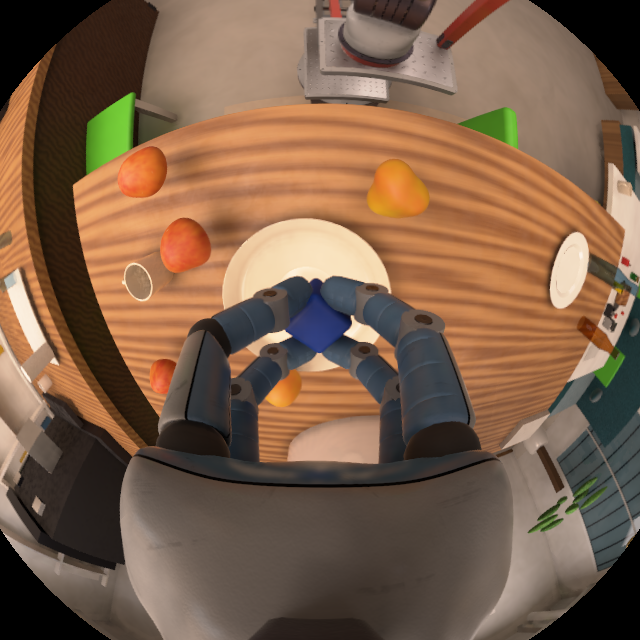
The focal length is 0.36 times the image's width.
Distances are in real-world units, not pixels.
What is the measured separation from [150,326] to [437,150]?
0.796 metres

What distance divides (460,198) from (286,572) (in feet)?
1.728

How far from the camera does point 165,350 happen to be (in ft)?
1.827

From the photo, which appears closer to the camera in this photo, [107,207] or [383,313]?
[383,313]

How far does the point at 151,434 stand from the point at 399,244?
190.8 cm

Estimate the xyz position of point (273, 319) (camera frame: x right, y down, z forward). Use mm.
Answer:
(-20, 0, 98)

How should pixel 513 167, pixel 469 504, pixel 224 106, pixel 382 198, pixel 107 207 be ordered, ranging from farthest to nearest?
pixel 224 106
pixel 107 207
pixel 513 167
pixel 382 198
pixel 469 504

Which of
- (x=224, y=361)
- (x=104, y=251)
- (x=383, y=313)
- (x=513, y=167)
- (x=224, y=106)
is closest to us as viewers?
(x=224, y=361)

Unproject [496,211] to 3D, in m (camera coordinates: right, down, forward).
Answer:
(0.389, -0.239, 0.363)

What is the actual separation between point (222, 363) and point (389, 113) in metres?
0.471

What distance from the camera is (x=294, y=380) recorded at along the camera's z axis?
0.446 m

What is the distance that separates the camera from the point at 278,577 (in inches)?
0.57

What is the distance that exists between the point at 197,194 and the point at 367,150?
0.331 m

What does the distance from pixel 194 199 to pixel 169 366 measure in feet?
1.210

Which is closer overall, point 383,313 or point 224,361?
point 224,361

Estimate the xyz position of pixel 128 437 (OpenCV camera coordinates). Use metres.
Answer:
(-1.220, 0.749, 0.970)

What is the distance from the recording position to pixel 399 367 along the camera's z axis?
7.0 centimetres

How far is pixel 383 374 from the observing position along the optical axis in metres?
0.108

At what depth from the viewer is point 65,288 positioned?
627 millimetres

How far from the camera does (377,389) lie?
106mm

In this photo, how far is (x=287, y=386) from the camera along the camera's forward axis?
43.0 centimetres

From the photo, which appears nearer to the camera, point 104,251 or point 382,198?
point 382,198

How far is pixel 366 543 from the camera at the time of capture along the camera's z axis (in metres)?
0.019
